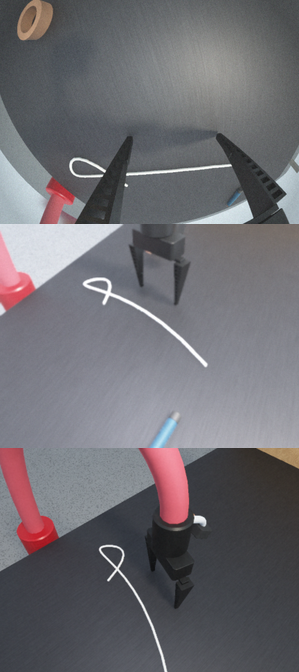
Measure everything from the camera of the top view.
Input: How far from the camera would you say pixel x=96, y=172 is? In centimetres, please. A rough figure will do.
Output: 17
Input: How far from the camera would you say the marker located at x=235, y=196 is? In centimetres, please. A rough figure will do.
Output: 23
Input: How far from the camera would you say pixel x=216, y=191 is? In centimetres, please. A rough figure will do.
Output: 21
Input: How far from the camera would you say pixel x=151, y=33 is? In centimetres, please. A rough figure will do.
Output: 9
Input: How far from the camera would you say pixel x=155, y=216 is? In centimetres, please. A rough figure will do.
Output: 27
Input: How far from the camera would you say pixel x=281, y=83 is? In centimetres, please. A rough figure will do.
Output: 10
